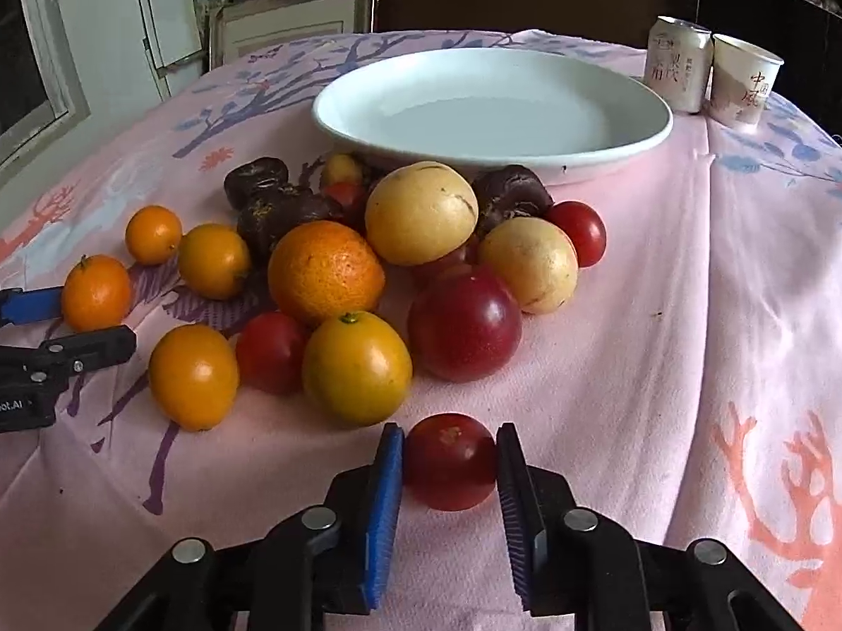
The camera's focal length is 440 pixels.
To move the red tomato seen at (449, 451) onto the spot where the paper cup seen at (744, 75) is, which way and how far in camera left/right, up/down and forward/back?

0.260 m to the right, 0.258 m up, 0.156 m forward

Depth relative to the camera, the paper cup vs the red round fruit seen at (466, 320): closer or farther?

farther

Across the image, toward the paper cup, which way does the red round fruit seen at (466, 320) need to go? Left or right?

right

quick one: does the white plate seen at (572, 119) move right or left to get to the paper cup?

right

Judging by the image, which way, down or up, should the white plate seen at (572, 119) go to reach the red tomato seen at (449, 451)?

down

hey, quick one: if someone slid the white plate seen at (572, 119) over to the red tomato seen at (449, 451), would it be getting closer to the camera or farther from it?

closer

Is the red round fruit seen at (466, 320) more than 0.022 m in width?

yes

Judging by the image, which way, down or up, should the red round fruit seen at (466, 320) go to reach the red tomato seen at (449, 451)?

down

